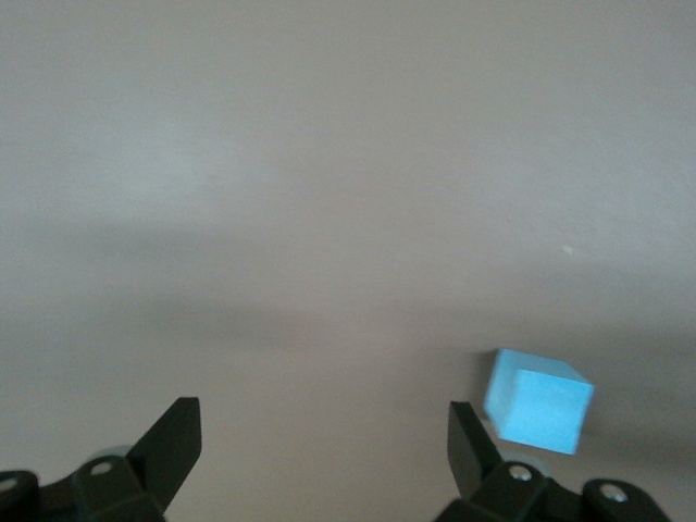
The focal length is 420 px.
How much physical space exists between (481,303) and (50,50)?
0.476 m

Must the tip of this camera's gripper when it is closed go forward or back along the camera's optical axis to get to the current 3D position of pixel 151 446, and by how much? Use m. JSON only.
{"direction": "back", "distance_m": 0.047}

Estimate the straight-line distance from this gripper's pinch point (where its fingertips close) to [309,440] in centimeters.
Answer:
27.8

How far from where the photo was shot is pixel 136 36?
1.292ft

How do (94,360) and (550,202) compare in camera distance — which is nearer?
(550,202)

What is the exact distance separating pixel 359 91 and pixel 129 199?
24.4 cm

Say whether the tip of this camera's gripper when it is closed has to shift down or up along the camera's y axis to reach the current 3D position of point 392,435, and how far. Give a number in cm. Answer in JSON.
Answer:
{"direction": "down", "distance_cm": 10.3}

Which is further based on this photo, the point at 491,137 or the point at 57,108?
the point at 57,108

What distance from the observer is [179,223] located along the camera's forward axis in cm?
40.8

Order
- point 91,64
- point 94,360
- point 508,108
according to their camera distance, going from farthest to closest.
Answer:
point 94,360 > point 91,64 > point 508,108

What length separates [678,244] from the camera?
0.368 m

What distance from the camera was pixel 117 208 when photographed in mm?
412

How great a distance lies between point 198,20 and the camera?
387mm

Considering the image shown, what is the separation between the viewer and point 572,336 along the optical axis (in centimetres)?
38.3

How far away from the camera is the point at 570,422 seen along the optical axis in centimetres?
32.2

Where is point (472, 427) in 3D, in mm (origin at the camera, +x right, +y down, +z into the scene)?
(37, 49, 128)

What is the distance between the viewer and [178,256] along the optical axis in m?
0.411

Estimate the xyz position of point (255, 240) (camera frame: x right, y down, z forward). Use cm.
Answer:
(-9.2, -2.4, 40.3)

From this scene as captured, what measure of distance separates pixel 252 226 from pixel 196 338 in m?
0.126

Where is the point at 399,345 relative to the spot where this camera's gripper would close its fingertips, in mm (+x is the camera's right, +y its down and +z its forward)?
(56, 13, 235)

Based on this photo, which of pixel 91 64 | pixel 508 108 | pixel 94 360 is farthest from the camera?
pixel 94 360

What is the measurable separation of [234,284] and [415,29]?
287mm

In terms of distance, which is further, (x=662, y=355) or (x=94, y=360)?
(x=94, y=360)

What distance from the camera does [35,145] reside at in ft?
1.355

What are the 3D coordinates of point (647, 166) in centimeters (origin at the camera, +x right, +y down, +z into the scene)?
(25.8, -8.6, 36.4)

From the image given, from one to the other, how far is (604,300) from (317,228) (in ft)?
0.884

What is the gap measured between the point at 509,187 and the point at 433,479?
0.941 feet
